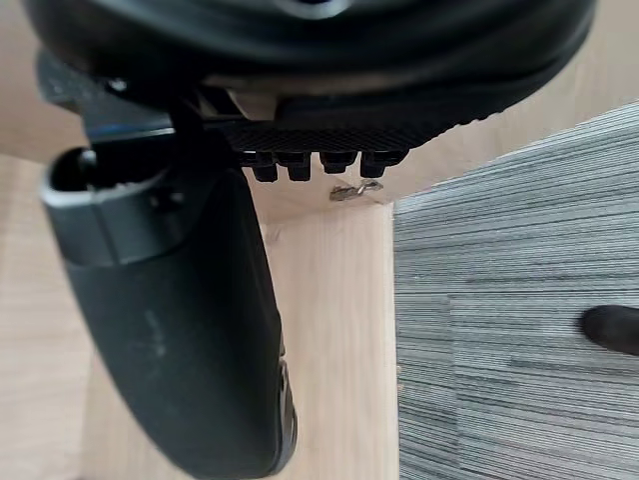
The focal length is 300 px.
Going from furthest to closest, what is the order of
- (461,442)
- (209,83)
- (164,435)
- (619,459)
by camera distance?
1. (461,442)
2. (619,459)
3. (164,435)
4. (209,83)

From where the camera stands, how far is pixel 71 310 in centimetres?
50.0

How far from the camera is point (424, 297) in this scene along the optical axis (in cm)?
62.3

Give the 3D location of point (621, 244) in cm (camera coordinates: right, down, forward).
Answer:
(45.1, 0.3, 45.4)

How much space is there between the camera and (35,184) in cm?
46.9

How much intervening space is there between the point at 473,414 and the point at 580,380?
0.585ft

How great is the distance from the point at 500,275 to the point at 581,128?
27.9cm

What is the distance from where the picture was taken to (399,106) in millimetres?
57

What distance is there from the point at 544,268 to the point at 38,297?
0.826 meters

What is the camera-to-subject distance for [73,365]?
0.495m

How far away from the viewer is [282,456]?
0.091 m

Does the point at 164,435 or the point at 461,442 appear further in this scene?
the point at 461,442

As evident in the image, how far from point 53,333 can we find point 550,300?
0.814m

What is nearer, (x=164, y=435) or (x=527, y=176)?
(x=164, y=435)

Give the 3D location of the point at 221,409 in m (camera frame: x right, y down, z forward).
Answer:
(-0.023, 0.037, 0.067)

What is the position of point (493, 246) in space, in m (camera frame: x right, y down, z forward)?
(0.313, 0.007, 0.562)

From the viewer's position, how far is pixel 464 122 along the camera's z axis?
0.067m

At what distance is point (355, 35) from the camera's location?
0.042 meters

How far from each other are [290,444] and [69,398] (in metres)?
0.595

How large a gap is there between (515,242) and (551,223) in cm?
6.1

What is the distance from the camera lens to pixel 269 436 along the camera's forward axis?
81 mm

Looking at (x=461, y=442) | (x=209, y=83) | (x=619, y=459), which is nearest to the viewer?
(x=209, y=83)

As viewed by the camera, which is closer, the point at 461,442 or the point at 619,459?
the point at 619,459
